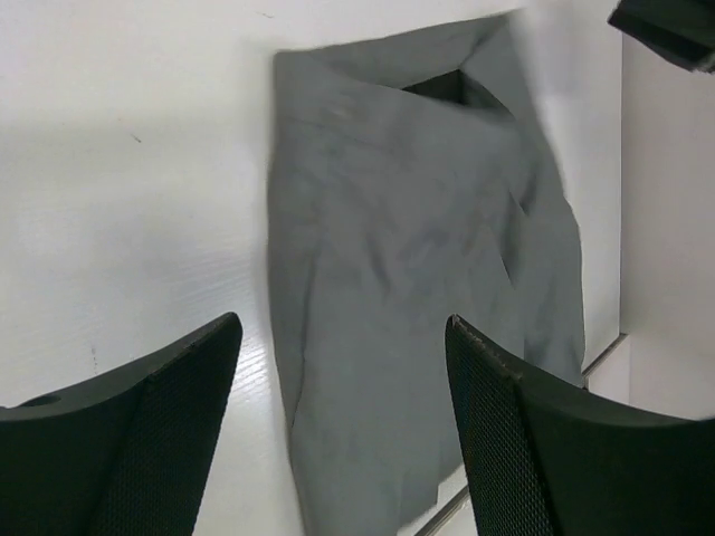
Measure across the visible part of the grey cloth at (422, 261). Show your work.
True span: about 43.7 cm
Opposite edges: (390, 37), (452, 471)
Span in the image = sqrt((452 - 390)^2 + (471 - 37)^2) = 438 px
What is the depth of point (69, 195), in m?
0.225
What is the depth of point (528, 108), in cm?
50.7
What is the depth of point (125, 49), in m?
0.235
